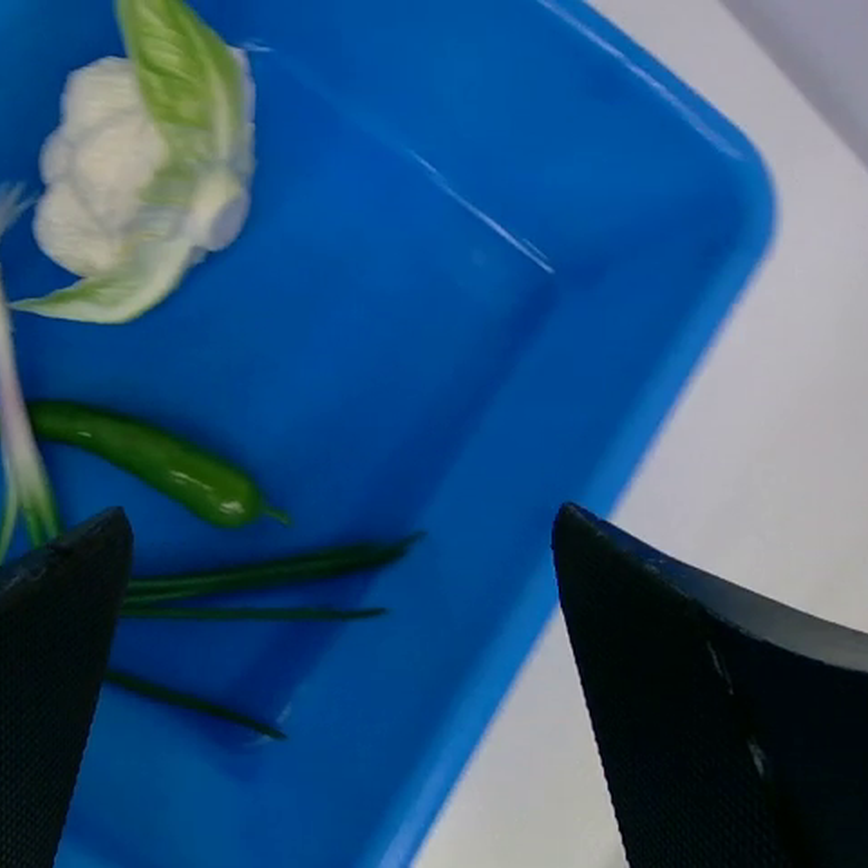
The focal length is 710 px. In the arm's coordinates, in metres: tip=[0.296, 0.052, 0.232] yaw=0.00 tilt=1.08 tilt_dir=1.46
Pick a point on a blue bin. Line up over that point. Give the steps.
Blue bin: pixel (509, 226)
Where the gripper would land: (261, 552)
Error right in the image ≈ 0.140 m
Error up in the image ≈ 0.188 m
Image right, in the arm's axes = (cos(yaw), sin(yaw)) = (cos(0.00), sin(0.00)) = (1.000, 0.000)
Image up, in the arm's axes = (-sin(yaw), cos(yaw)) = (0.000, 1.000)
Move = error right × image right + error up × image up = 0.140 × (1.000, 0.000) + 0.188 × (0.000, 1.000) = (0.140, 0.188) m
New position = tip + move = (0.296, 0.052) + (0.140, 0.188) = (0.436, 0.240) m
Distance to move = √(0.140² + 0.188²) = 0.234 m
Lined up already (within 0.02 m)? 0.234 ≥ 0.02, so no
